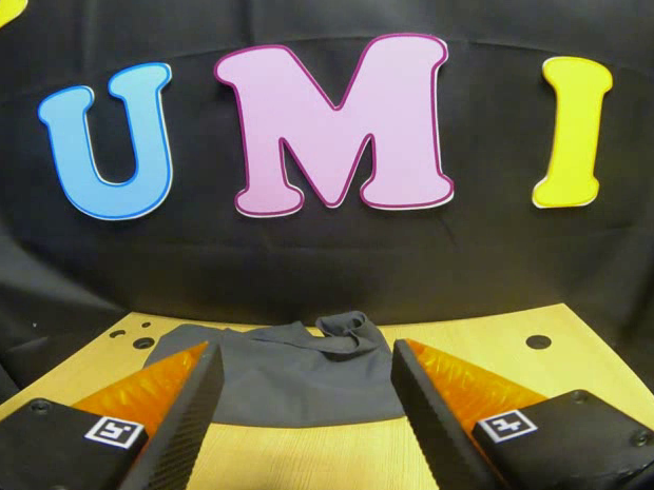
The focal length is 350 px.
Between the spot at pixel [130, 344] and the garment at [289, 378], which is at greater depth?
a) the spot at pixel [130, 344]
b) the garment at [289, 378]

a

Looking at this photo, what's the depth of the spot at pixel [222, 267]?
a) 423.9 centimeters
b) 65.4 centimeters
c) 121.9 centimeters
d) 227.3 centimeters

b

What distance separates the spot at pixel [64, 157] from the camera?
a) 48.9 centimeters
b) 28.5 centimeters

a

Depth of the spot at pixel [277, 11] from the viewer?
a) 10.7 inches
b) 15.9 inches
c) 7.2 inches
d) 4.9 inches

b

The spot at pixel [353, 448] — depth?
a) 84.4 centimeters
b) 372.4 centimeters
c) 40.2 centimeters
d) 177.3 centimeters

c

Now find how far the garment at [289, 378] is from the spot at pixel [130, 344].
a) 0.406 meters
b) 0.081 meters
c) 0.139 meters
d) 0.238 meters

a

